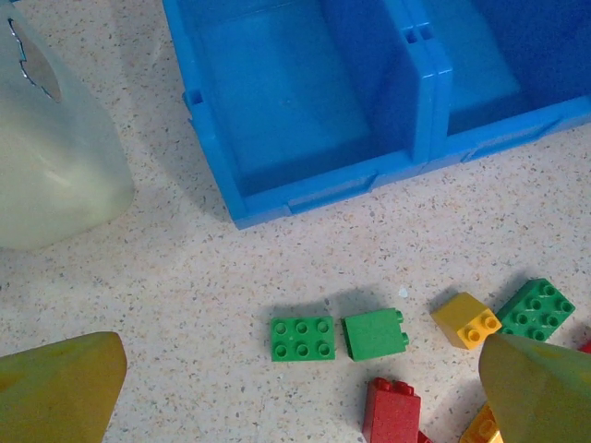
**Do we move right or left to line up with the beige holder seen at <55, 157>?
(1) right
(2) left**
2

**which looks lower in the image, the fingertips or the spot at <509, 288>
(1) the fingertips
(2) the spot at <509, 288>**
1

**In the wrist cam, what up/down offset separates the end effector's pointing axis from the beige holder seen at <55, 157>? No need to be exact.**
Up: 9 millimetres

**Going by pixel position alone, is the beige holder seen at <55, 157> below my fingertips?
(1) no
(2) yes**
1

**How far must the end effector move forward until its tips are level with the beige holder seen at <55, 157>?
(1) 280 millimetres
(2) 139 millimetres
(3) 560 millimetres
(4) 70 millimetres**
2

